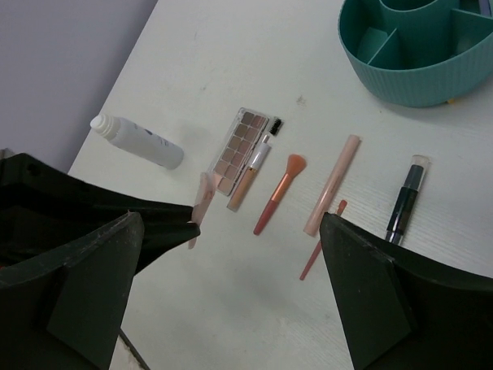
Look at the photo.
A cursor meant for the dark tube at [403, 203] was placed on the palette at [238, 150] by mistake. Which direction, as seen in this photo, corrects it: left or right?
right
From the camera's view, which way would the long pink stick at [332, 184] have to be slid to move it toward the gripper, right or left?
left
If you scanned the image starting at its left edge, which would you reach last, the palette at [238, 150] or the long pink stick at [332, 184]?
the long pink stick
If the white bottle at [139, 142] is the target, is a leftward correction in the camera view the wrong move?
no
If the two objects were slid sideways until they lined up along the camera's line of sight, which would block the other from view, the dark tube at [403, 203] or the white bottle at [139, 142]?
the dark tube
Which thirds line would the dark tube at [403, 203] have to cross the centre of the frame to reach: right or left?
left
